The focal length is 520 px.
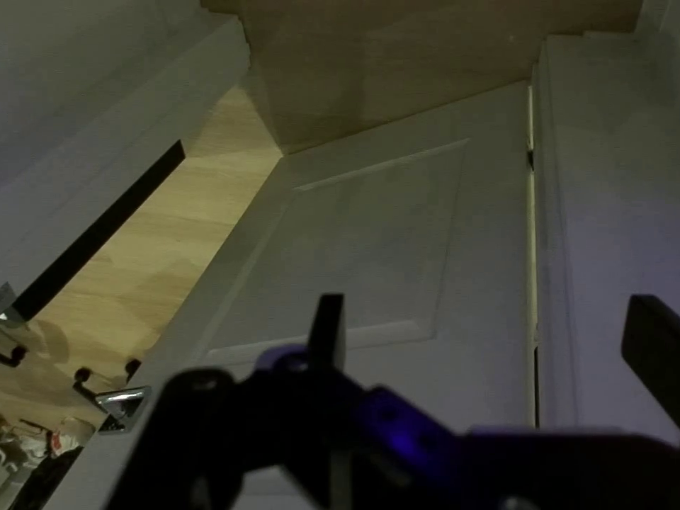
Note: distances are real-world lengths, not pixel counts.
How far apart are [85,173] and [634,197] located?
90.0 centimetres

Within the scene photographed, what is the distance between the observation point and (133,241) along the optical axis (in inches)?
91.11

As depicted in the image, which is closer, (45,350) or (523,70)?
(523,70)

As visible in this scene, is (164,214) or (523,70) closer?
(523,70)

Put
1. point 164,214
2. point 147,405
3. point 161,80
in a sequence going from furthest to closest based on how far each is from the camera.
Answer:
1. point 164,214
2. point 161,80
3. point 147,405

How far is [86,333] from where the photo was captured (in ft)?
9.58

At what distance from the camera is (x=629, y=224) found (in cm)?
66.8

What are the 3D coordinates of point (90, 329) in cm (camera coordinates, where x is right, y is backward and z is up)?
(-131.2, -287.9, -39.2)

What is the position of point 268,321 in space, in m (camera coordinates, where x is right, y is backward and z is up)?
(-0.127, -0.959, -0.122)

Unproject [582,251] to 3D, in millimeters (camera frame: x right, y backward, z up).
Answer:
(304, -628, 5)

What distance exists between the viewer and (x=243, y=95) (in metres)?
1.64

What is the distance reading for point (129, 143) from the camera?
3.472 ft

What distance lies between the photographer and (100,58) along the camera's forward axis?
1.14 metres

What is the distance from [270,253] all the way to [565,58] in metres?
0.79

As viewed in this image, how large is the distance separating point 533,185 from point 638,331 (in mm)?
782

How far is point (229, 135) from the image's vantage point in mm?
1757

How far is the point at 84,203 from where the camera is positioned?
3.121 ft

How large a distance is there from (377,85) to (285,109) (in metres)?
0.31

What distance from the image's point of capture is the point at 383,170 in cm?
126.9

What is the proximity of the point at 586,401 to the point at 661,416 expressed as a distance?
64 millimetres

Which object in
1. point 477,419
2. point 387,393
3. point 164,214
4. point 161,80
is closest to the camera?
point 387,393

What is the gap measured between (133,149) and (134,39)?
0.33 m

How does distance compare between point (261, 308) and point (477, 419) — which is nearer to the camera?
point (477, 419)
